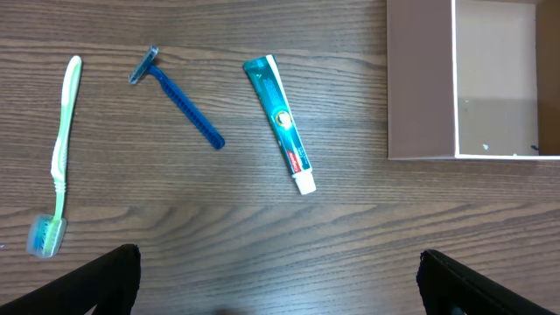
[request] Suppose a robot drags the box seen at <473, 48> a little to the left. Relative to the image, is that away from the centre or toward the centre?
[reply] toward the centre
[request] If the robot shifts sideways to the camera's right, does it go toward or away from the box seen at <473, 48>?
[reply] toward
[request] As the camera sees it, on which side, left or right, is the pale green toothbrush seen at <47, 228> free to be touched without a sideways swipe also catching the blue razor seen at <146, 66>?
[reply] left
[request] Would a small leftward step of the gripper, as seen by the wrist camera, shrink its side-to-side gap to the pale green toothbrush seen at <47, 228>?
[reply] yes
[request] Which of the pale green toothbrush seen at <47, 228> or the blue razor seen at <146, 66> would a wiper moving downward from the image's top border reach sooner?
[reply] the blue razor
